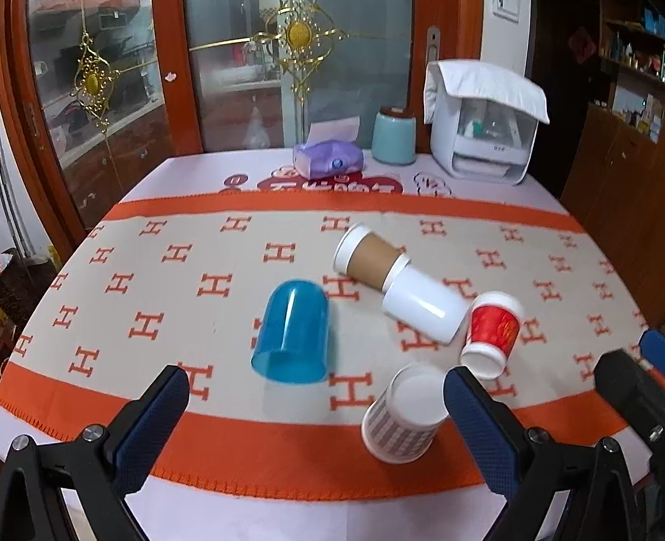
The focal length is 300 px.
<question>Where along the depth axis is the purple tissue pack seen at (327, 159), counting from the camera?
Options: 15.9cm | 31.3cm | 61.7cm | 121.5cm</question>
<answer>61.7cm</answer>
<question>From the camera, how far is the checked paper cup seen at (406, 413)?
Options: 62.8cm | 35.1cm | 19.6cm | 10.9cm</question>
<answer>19.6cm</answer>
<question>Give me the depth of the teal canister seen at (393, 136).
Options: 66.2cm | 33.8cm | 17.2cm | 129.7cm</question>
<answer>66.2cm</answer>
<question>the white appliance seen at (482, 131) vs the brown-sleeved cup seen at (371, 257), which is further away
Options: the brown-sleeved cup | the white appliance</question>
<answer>the white appliance</answer>
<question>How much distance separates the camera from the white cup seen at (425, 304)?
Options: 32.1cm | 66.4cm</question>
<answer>32.1cm</answer>
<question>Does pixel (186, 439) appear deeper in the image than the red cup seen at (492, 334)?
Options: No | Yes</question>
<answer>No</answer>
